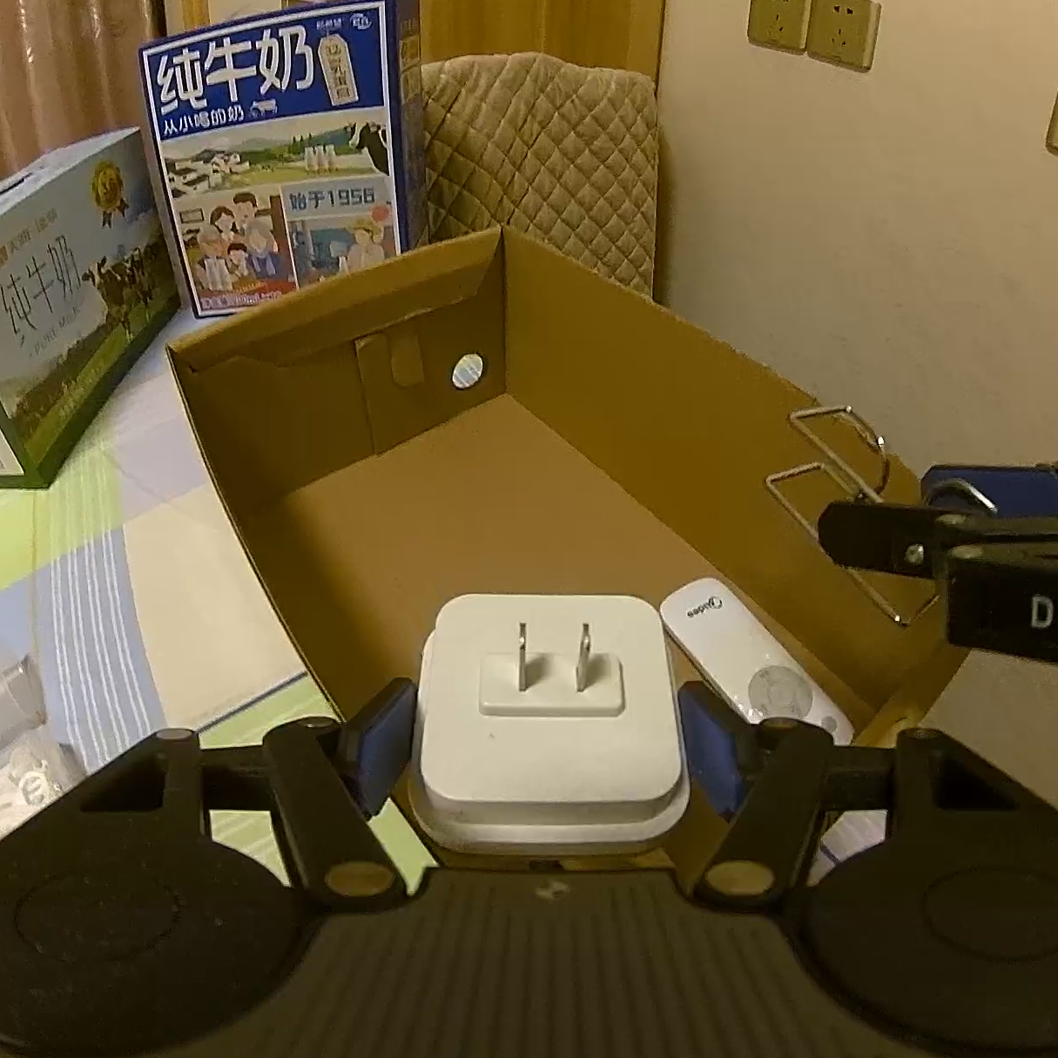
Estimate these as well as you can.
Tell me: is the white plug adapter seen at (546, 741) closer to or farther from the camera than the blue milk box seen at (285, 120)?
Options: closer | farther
closer
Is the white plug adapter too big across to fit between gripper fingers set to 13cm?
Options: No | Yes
No
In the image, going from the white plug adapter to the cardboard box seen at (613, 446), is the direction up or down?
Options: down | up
up
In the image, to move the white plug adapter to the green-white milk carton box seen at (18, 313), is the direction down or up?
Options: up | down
up
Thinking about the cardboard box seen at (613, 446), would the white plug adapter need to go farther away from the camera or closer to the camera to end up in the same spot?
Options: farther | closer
farther
